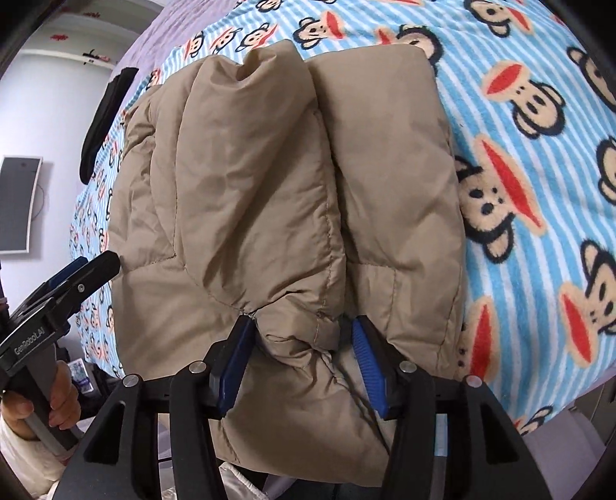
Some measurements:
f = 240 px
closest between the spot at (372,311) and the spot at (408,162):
the spot at (408,162)
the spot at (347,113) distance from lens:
98 millimeters
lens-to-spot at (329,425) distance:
102 millimeters
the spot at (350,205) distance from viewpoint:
117 millimeters
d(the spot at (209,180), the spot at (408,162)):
92 millimeters
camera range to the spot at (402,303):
102 millimeters
